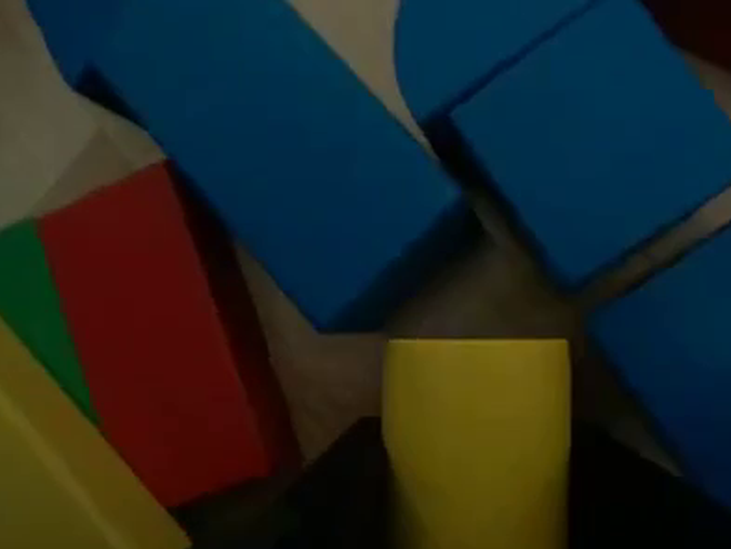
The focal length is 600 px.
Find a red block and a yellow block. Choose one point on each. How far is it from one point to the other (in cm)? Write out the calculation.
Red block: at (159, 309), depth ≈ 10.0 cm
Yellow block: at (10, 481), depth ≈ 9.1 cm
Difference across the image ≈ 3.3 cm
Depth difference = 10.0 − 9.1 = 0.9 cm
Total distance = √(difference across the image² + depth difference²) = √(3.3² + 0.9²) = 3.4 cm
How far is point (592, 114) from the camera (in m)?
0.07
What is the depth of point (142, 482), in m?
0.10
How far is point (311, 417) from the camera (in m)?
0.11
